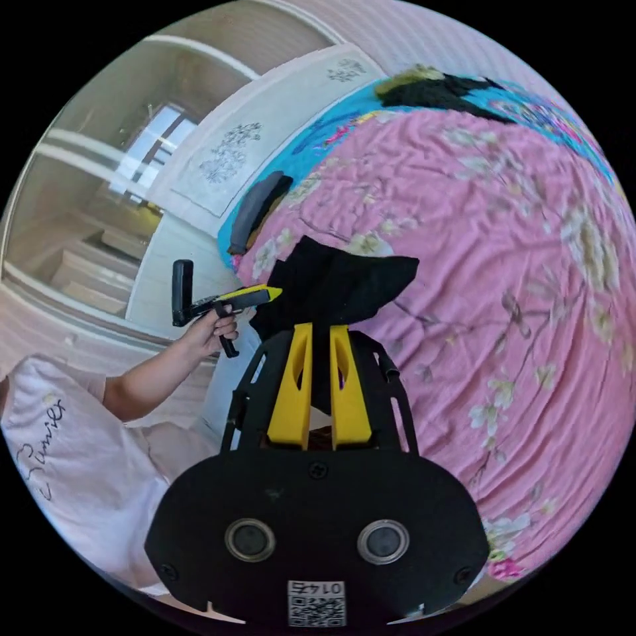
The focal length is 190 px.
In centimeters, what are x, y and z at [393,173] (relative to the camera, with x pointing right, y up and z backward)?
(19.8, 41.0, -38.2)

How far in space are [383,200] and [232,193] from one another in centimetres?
117.5

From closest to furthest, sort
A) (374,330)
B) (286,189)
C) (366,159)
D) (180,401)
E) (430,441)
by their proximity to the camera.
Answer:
(430,441) < (374,330) < (366,159) < (286,189) < (180,401)

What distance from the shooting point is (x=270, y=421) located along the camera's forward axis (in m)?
0.064

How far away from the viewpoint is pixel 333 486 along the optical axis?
0.131ft

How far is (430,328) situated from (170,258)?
1.720 m

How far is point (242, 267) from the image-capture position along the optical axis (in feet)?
2.377

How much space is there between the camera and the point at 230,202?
1059mm

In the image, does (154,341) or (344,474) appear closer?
(344,474)

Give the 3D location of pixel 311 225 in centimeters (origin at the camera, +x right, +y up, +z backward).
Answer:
(-2.5, 29.3, -50.5)

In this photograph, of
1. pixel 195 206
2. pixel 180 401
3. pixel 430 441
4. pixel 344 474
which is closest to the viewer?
pixel 344 474

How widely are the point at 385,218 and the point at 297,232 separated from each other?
28.0 cm

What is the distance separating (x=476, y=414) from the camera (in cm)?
19.2

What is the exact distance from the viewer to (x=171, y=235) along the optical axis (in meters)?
1.054

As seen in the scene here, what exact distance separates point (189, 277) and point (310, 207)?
0.444 m

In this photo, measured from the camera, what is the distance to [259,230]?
28.35 inches

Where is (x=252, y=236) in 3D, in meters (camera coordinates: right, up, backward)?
(-0.296, 0.382, -0.726)

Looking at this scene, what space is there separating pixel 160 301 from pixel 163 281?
0.182 meters

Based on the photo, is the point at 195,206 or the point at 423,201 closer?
the point at 423,201

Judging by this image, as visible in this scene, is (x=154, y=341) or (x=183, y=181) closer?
(x=183, y=181)

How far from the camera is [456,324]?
0.806 feet

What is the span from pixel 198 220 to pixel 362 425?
1499 millimetres

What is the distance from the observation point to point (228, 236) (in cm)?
99.3
